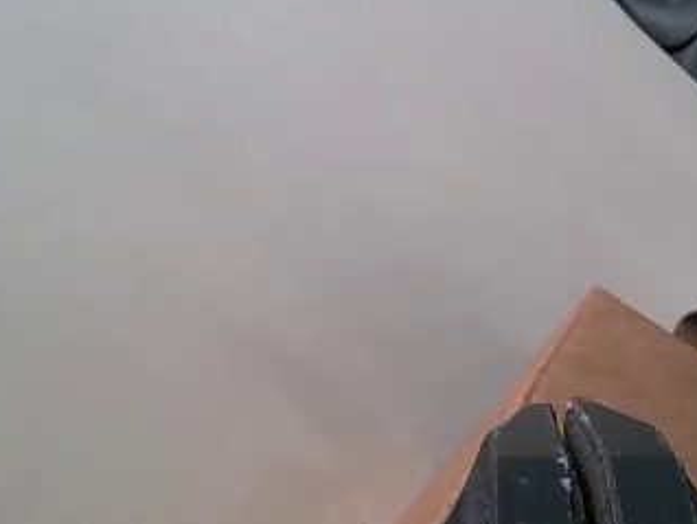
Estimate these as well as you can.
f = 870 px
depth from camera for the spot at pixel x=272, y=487 0.177 meters
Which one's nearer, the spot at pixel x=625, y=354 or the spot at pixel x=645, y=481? The spot at pixel x=645, y=481
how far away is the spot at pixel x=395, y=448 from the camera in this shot 0.201 meters
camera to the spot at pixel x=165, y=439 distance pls 0.173 meters
